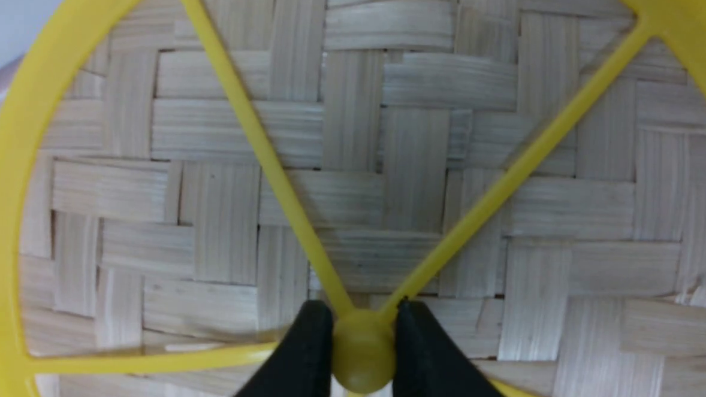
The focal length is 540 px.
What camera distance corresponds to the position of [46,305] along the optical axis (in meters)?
0.126

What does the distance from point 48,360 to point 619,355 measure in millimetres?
130

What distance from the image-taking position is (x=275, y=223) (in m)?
0.119

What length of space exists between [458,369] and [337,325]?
0.108ft

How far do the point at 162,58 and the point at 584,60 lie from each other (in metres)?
0.092

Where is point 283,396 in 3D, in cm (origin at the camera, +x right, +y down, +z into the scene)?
(-1.0, 2.9, 7.8)

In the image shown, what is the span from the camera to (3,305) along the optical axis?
126mm

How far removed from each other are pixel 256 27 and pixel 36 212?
0.066 metres

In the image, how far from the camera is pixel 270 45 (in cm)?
11.9

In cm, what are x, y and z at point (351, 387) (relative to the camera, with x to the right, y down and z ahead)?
(0.0, 3.8, 10.9)

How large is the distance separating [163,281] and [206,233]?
1.5 cm

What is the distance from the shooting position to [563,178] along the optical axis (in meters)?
0.117

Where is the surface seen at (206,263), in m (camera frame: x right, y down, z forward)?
(-0.032, 0.015, 0.120)

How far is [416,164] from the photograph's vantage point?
11.6 cm

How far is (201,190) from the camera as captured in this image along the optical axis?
0.120 meters

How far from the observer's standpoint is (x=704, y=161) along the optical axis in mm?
118

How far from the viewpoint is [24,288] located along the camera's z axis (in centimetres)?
12.7

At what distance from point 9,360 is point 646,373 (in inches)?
5.70
